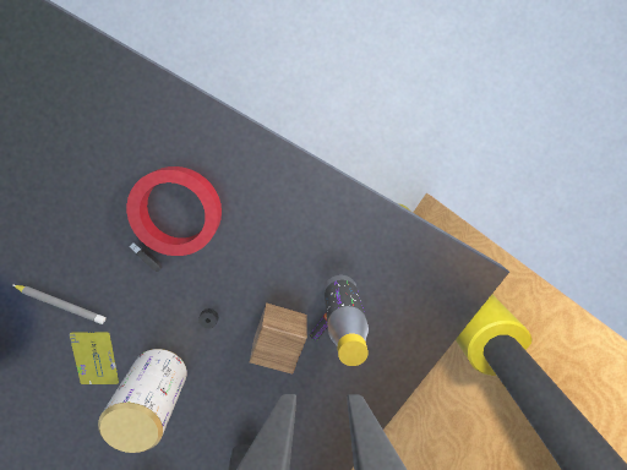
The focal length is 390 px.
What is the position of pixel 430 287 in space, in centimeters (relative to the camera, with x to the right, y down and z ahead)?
(15.7, 7.0, 52.6)

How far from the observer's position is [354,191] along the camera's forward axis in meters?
0.480

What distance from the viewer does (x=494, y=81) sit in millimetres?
1018

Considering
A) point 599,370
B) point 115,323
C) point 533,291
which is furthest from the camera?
point 533,291

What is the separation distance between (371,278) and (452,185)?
69.4 centimetres

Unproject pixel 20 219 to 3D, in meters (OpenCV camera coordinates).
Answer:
(-0.360, -0.019, 0.480)

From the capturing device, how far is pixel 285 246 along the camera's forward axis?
50.1 centimetres

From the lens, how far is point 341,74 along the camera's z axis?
100.1 centimetres

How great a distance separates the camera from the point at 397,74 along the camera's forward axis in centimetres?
100.5

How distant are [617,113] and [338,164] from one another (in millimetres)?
763

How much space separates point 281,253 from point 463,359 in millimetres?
367

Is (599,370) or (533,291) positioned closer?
(599,370)

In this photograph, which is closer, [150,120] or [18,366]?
[150,120]

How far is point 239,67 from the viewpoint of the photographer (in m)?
0.990

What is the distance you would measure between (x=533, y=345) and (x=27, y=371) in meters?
0.705

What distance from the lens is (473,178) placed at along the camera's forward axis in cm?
110.0

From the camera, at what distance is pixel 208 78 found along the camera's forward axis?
996 millimetres
